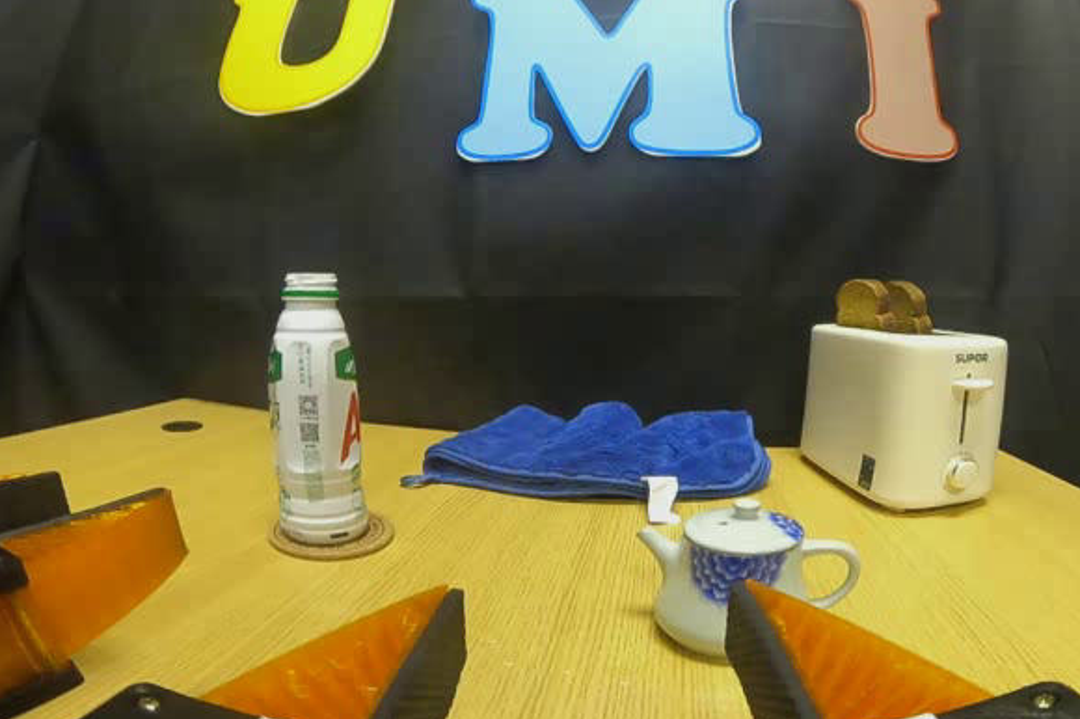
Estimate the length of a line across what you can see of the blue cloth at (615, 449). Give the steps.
Physical size ≈ 32.2 cm
Edges: (426, 452), (762, 448)
Size in pixels = √((762 - 426)² + (452 - 448)²) = 336 px
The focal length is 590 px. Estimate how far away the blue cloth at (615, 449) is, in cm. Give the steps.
Distance = focal length · physical size / size in pixels = 590 · 32.2 / 336 = 56.5 cm
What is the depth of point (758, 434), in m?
0.684
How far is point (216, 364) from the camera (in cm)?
75.1
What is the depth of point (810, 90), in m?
0.641
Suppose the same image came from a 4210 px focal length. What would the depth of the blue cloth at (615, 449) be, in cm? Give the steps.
Distance = focal length · physical size / size in pixels = 4210 · 32.2 / 336 = 403.5 cm
